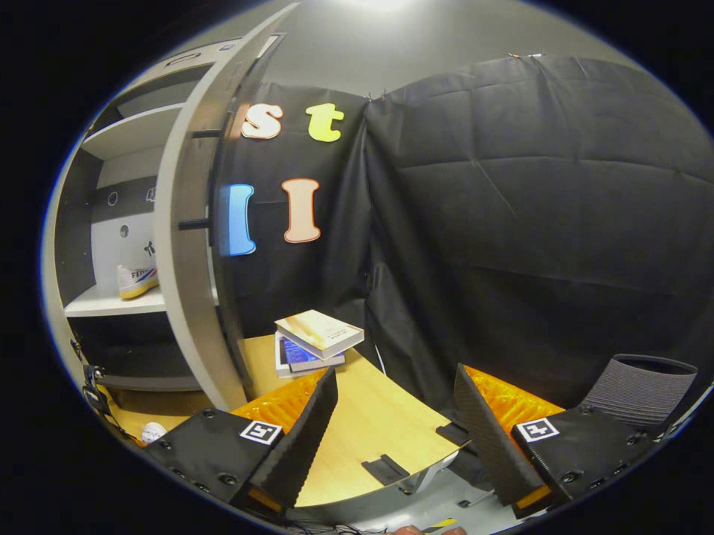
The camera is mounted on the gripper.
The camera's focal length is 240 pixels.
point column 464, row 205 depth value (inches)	25.8
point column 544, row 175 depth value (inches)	17.1
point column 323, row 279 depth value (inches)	42.7
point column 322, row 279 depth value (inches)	42.3
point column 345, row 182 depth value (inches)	40.7
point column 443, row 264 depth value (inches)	30.1
